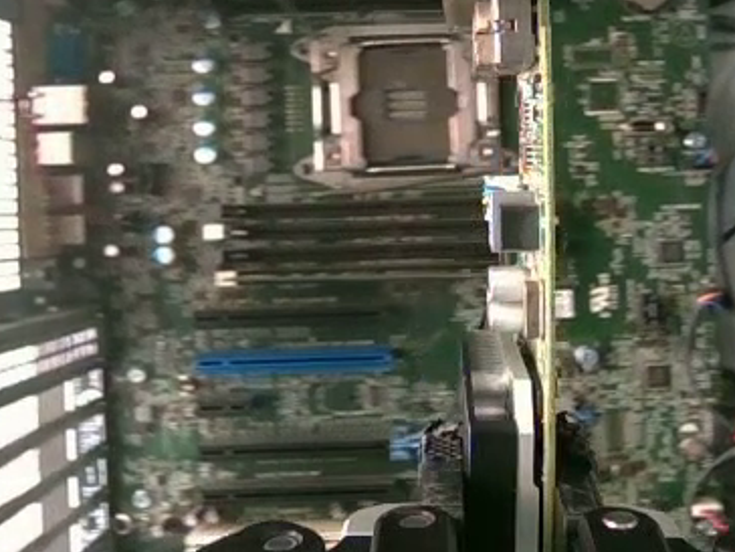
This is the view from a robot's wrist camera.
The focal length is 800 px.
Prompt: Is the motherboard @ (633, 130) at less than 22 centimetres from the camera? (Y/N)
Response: N

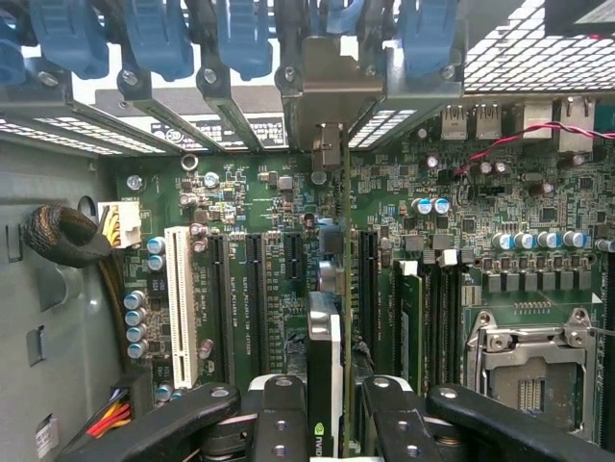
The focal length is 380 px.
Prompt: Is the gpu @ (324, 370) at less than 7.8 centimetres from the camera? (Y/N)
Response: N

